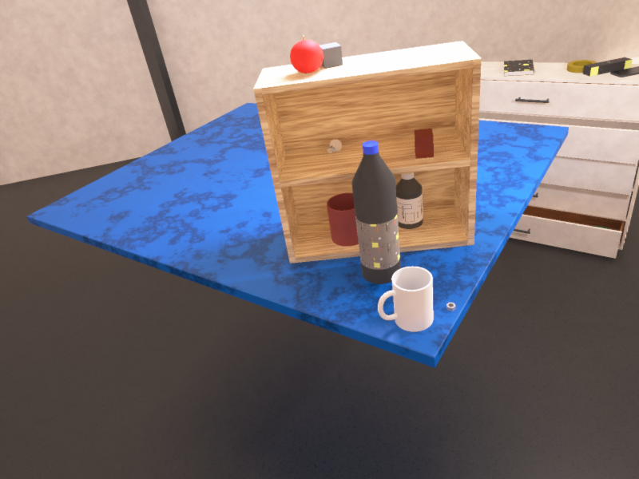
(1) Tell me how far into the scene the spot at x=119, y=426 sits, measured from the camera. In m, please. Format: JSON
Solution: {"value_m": 1.826}
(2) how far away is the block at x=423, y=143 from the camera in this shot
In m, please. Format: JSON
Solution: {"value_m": 1.060}
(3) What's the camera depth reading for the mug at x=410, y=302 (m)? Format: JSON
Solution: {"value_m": 0.909}
